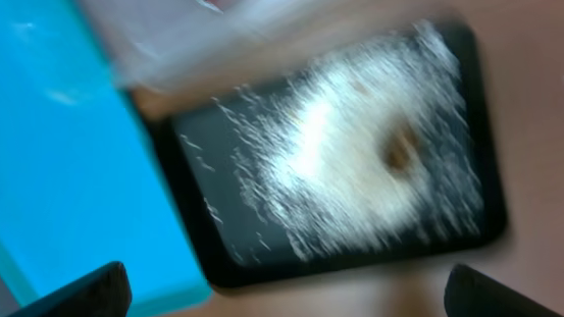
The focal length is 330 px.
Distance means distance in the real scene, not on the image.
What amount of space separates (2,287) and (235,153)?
40.2cm

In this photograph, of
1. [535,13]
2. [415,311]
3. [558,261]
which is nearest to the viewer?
[535,13]

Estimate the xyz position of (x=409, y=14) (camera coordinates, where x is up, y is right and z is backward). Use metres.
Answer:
(0.111, 0.098, -0.252)

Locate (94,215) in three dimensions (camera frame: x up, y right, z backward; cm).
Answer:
(-6.6, -21.6, -38.2)

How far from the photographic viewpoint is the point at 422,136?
0.272m

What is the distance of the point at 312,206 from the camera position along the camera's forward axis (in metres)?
0.315

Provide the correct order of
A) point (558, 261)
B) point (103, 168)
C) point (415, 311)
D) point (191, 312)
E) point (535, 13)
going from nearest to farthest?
point (535, 13) < point (558, 261) < point (415, 311) < point (103, 168) < point (191, 312)

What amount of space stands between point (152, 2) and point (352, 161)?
22.7 cm

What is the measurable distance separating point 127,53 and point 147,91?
3.8 cm

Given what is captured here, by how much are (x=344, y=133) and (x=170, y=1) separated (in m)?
0.191

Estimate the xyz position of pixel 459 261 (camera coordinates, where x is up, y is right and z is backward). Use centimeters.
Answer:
(-9.4, 16.3, -29.9)

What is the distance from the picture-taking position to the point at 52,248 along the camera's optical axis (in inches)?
16.32

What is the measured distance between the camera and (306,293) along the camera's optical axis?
35.0 centimetres

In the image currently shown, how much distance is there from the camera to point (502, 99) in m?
0.255

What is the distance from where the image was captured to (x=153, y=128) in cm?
33.3

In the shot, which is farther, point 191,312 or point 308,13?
point 191,312

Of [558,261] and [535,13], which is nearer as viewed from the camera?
[535,13]

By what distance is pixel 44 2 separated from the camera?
1.052 feet

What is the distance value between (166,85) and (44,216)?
0.803 feet

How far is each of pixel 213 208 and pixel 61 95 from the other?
7.82 inches

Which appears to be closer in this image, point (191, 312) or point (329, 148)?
point (329, 148)

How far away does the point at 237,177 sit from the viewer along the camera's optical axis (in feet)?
1.070

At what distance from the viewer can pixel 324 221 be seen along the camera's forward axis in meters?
0.317
